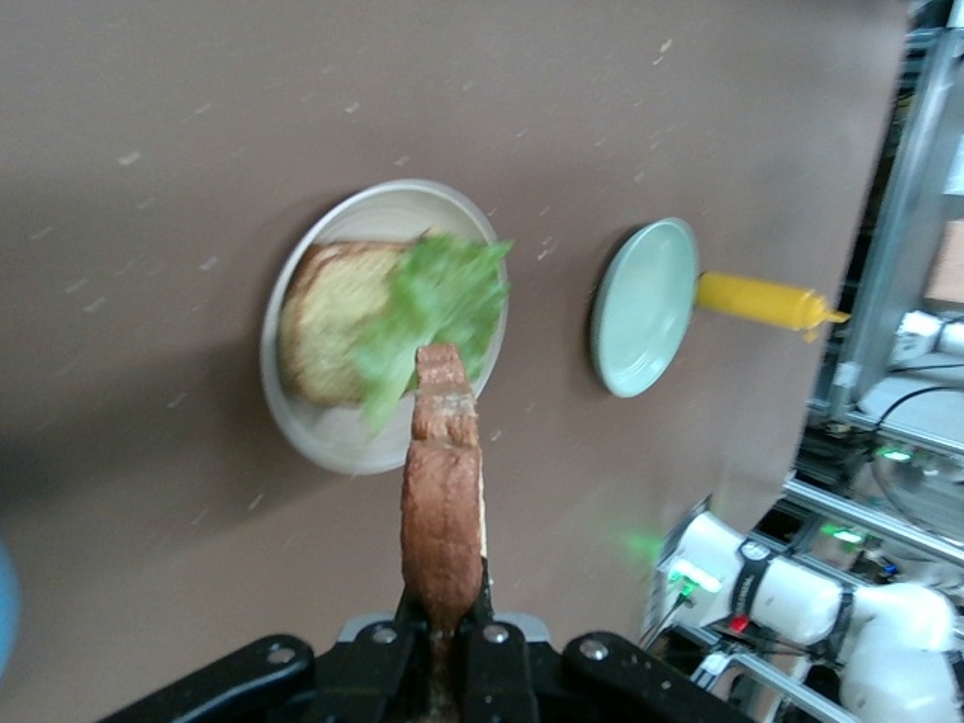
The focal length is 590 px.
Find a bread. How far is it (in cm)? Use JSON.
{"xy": [339, 282], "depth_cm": 35.0}
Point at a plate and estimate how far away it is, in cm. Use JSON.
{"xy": [648, 292], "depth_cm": 67.3}
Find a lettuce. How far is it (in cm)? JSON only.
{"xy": [446, 289], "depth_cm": 39.2}
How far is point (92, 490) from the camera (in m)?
0.303
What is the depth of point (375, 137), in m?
0.366
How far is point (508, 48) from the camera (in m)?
0.424
